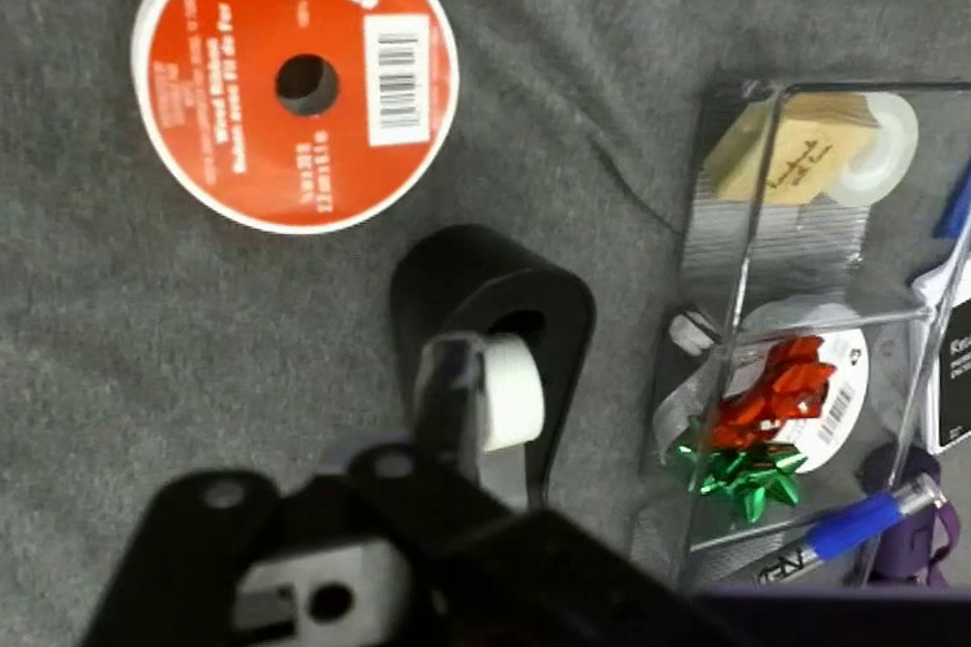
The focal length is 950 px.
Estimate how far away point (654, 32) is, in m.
0.373
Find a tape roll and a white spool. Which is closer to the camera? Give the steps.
Tape roll: at (293, 52), depth: about 29.2 cm
White spool: at (881, 164), depth: about 42.9 cm
Depths: 29.2 < 42.9
Answer: tape roll
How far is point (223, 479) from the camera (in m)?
0.108
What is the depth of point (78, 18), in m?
0.288
